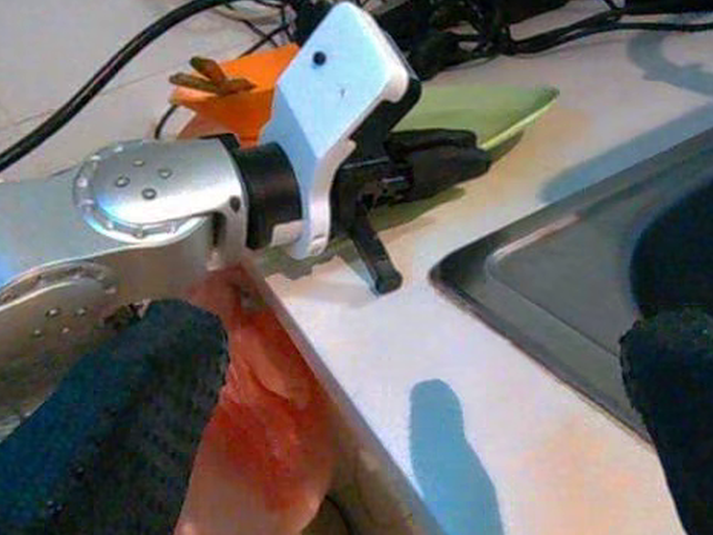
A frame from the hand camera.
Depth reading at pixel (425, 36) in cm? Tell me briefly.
Somewhere near 64 centimetres.

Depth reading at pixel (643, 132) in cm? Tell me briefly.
Somewhere near 37 centimetres.

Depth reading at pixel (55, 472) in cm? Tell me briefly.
Somewhere near 6 centimetres.

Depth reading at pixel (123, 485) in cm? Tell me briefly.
Somewhere near 7 centimetres.

